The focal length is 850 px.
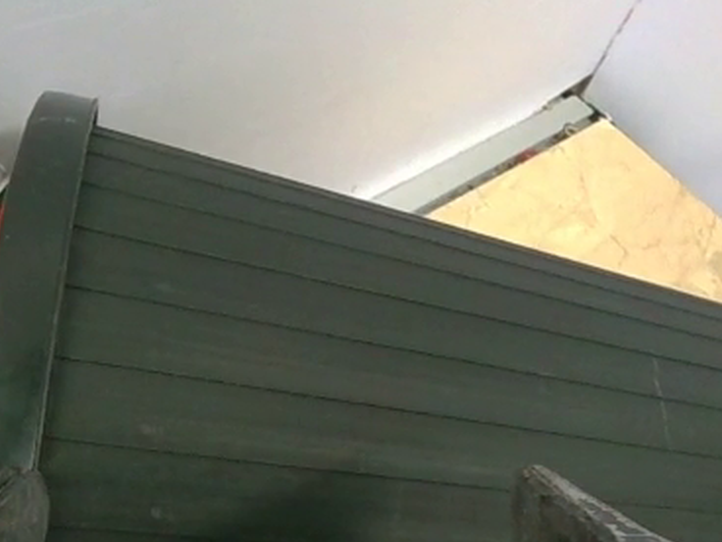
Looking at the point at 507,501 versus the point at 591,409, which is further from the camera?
the point at 591,409

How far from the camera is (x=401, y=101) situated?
0.48 metres

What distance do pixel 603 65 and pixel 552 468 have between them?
54.9cm

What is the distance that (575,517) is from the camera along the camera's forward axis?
11.4 centimetres

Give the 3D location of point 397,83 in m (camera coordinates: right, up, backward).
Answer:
(0.018, 0.098, -0.461)

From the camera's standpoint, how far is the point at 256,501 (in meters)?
0.16

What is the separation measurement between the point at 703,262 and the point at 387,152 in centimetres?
22.9

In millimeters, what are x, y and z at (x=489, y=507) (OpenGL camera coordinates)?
(28, -52, -182)

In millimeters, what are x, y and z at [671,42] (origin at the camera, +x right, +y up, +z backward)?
(223, 163, -638)

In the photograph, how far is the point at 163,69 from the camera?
313 millimetres

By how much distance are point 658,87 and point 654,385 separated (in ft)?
1.58

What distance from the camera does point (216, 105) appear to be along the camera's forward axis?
1.157 feet

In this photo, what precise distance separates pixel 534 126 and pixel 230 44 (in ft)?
1.15

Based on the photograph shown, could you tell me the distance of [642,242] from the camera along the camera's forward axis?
1.882 ft

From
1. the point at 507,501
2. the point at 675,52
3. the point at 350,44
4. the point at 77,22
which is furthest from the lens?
the point at 675,52

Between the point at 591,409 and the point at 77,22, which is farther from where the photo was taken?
the point at 77,22

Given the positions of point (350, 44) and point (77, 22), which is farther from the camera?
point (350, 44)

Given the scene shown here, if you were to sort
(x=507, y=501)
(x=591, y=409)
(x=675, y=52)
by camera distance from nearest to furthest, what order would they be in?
(x=507, y=501), (x=591, y=409), (x=675, y=52)

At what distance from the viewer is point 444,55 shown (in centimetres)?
47.8

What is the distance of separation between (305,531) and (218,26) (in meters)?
0.22

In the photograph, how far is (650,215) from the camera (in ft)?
1.95

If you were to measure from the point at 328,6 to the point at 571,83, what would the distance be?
36.9 centimetres

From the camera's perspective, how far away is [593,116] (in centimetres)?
67.5
